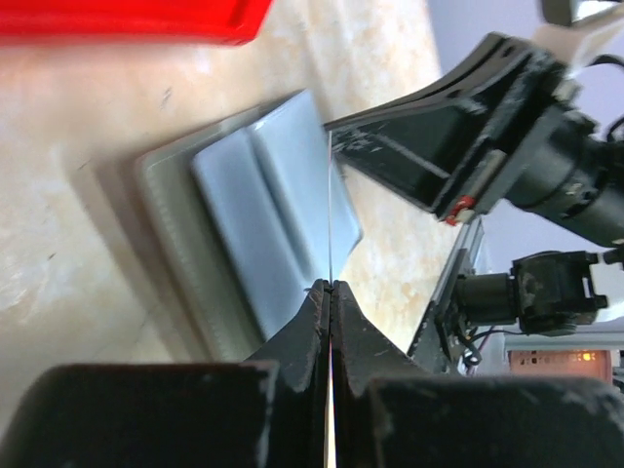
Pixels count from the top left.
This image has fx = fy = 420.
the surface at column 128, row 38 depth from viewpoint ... 122 millimeters
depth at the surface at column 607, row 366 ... 742 millimeters
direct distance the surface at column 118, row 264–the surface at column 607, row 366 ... 886 millimeters
